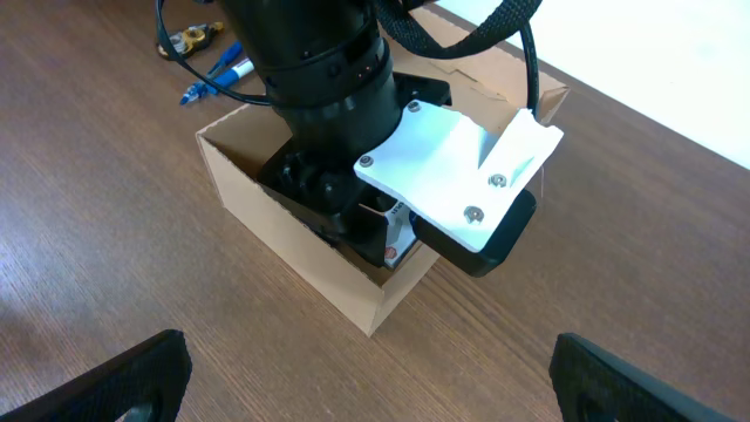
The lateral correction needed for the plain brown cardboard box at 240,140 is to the left.
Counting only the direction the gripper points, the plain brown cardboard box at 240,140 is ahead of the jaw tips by 252 millimetres.
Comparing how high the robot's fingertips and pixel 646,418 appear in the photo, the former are higher.
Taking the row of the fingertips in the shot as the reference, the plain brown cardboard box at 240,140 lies above it.
